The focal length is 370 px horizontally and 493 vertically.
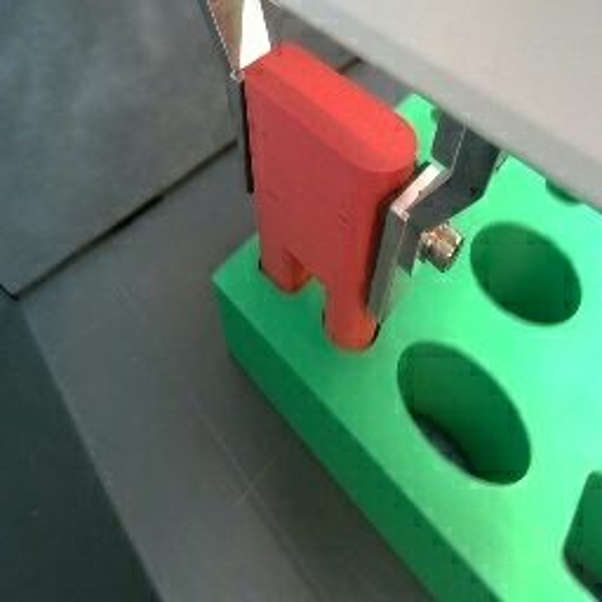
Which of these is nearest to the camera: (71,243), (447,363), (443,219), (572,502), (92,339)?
(443,219)

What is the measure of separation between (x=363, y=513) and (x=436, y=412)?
0.054 m

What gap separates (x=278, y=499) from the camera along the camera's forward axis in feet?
0.591

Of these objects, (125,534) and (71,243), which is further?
(71,243)

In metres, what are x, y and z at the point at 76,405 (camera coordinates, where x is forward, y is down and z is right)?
(0.206, 0.043, -0.123)

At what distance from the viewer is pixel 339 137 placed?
11.3cm

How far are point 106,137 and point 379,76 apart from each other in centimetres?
26.6

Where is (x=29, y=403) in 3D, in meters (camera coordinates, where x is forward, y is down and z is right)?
(0.172, 0.035, -0.125)

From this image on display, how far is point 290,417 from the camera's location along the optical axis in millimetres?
187

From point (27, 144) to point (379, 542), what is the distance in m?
0.279

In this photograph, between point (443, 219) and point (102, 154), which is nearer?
point (443, 219)

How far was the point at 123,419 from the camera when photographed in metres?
0.202

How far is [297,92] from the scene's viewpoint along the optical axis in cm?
12.4

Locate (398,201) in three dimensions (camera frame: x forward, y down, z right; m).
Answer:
(0.105, -0.022, 0.030)

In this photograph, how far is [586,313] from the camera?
0.168 m

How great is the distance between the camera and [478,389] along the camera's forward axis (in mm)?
162

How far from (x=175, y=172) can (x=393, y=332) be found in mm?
207

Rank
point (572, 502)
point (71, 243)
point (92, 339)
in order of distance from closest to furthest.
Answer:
point (572, 502) < point (92, 339) < point (71, 243)

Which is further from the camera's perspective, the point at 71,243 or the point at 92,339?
the point at 71,243

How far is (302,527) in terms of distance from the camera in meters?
0.174

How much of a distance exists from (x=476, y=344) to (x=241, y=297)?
108mm

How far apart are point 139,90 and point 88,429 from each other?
0.188 m

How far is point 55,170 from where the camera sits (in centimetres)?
24.9
